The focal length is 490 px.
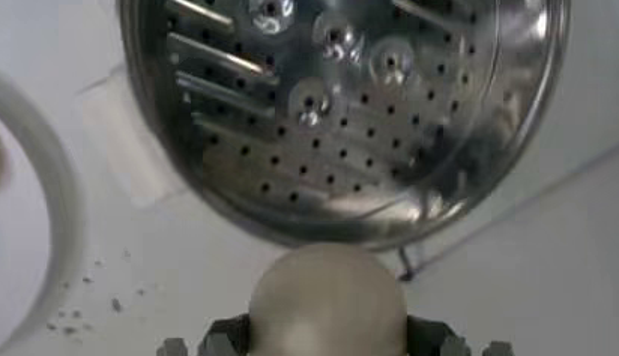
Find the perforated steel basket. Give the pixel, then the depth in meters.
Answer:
[344, 68], 0.382 meters

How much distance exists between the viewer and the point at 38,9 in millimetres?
446

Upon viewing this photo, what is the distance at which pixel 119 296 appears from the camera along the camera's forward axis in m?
0.525

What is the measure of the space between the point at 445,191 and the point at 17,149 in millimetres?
378

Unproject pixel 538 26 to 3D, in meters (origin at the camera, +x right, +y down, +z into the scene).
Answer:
(0.162, -0.107, 0.356)

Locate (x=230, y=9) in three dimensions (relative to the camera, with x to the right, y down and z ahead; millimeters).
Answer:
(-56, -119, 356)

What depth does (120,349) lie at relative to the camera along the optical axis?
1.768 feet

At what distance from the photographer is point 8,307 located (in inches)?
19.37

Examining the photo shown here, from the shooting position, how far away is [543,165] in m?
0.622

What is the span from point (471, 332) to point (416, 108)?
38.5cm

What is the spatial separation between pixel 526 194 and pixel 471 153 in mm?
289

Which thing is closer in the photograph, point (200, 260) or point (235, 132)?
point (235, 132)

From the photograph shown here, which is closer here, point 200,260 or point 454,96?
point 454,96

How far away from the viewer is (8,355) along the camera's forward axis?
0.510m

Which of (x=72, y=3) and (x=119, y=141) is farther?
(x=72, y=3)

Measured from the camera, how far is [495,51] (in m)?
0.401

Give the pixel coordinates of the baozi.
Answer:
(323, 308)

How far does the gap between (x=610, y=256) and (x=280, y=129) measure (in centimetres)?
55.2

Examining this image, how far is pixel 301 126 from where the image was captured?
38.6 centimetres
